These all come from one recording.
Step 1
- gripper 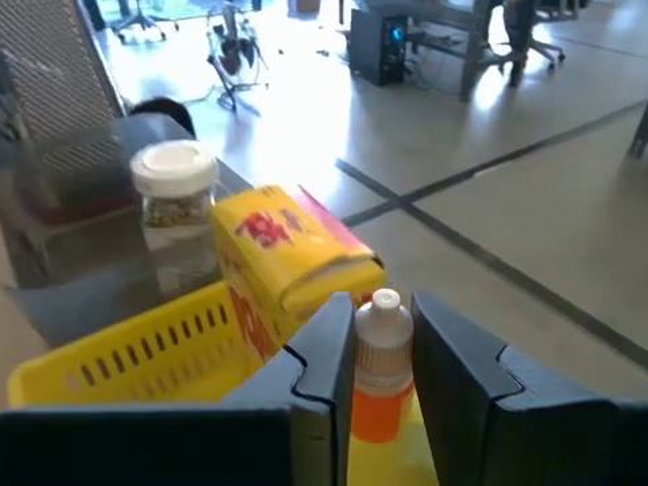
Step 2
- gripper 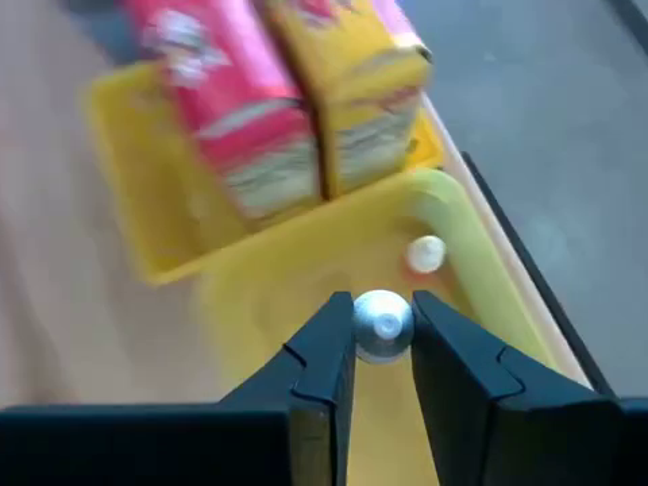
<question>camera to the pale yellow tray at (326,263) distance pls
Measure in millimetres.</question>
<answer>254</answer>
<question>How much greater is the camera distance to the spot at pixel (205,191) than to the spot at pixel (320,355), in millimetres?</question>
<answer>198</answer>
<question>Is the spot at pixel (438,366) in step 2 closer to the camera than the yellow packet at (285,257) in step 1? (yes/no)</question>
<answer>yes</answer>
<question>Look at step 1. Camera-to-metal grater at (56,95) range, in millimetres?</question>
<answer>354</answer>
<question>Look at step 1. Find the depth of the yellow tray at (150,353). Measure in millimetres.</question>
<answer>234</answer>
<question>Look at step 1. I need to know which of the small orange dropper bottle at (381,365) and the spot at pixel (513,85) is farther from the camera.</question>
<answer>spot at pixel (513,85)</answer>
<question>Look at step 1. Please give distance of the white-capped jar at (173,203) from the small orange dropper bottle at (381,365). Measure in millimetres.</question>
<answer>177</answer>
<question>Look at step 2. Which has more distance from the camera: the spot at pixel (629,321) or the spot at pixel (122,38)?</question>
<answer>spot at pixel (629,321)</answer>
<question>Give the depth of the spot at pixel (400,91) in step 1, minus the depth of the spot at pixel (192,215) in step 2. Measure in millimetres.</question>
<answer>3008</answer>
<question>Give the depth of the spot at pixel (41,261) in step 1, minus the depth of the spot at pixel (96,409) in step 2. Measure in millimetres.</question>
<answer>315</answer>
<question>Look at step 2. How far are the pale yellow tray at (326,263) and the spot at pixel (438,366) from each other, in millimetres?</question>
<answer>172</answer>
